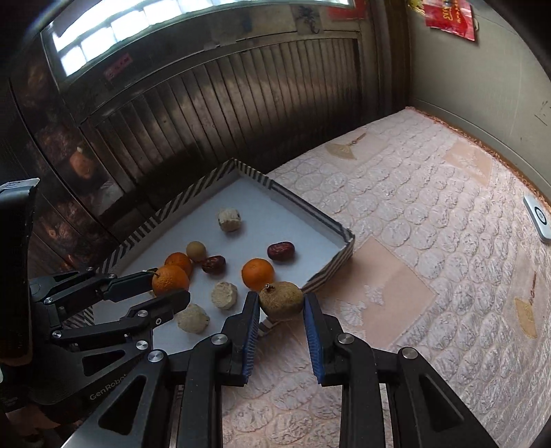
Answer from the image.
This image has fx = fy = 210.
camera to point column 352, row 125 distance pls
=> 52.2 centimetres.
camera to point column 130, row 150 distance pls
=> 25.8 centimetres.
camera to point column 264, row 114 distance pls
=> 36.6 centimetres.
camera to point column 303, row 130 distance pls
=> 44.7 centimetres.
